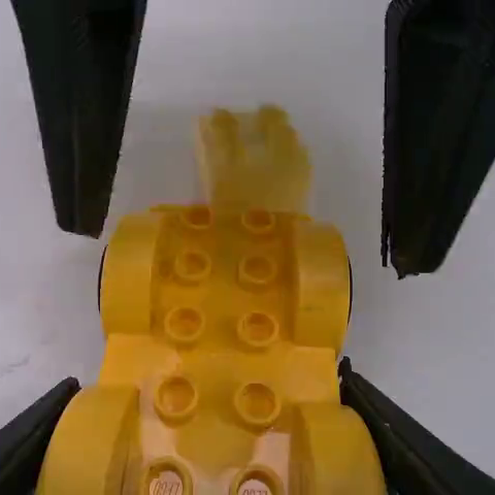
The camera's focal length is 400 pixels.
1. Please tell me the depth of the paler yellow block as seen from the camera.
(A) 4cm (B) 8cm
(B)
